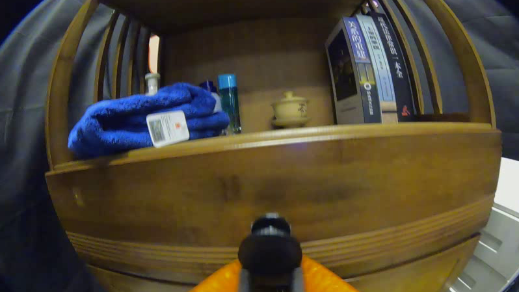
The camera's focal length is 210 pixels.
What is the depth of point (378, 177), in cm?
15.3
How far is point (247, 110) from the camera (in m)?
0.518
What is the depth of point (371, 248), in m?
0.164
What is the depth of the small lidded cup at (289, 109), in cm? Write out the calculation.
Physical size ≈ 6.9 cm
Opposite edges: (273, 111), (306, 108)
Size in the image = √((306 − 273)² + (111 − 108)²) = 33 px
Depth = focal length × physical size / size in the image = 210 × 6.9 / 33 = 43.9 cm
